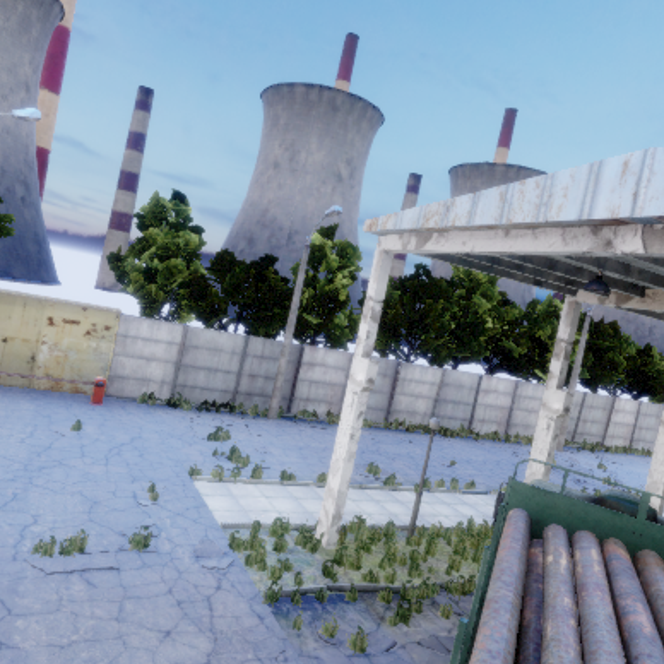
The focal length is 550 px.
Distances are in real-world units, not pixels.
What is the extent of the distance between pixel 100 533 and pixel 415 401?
71.8 feet

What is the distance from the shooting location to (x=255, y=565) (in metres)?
12.2

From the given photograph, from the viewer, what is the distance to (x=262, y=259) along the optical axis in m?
30.8

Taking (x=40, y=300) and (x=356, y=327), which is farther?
(x=356, y=327)

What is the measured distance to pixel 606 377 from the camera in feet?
145

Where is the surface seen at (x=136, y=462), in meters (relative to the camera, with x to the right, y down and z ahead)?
(-6.11, 4.05, 16.65)

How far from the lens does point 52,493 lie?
13266 millimetres

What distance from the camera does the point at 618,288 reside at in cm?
1478

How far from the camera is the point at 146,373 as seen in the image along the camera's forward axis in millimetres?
24362

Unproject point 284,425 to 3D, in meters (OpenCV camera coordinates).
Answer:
(-2.31, 4.41, 25.91)

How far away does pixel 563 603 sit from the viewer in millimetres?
5579

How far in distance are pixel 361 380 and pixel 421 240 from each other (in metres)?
3.71

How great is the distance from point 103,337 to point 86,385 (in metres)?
2.22

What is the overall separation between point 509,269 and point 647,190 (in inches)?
264

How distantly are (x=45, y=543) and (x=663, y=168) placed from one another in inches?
482

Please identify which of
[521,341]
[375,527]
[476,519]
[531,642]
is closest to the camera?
[531,642]

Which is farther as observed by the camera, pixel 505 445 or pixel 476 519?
pixel 505 445

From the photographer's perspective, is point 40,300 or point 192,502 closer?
point 192,502

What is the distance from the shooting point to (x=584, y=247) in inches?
346

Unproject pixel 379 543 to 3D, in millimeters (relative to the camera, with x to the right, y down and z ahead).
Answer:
(1206, 5675, 14999)

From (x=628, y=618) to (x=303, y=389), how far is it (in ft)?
75.4

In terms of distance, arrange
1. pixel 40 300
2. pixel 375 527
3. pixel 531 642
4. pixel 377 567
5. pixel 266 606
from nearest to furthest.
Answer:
pixel 531 642 < pixel 266 606 < pixel 377 567 < pixel 375 527 < pixel 40 300

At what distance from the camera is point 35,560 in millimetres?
10266
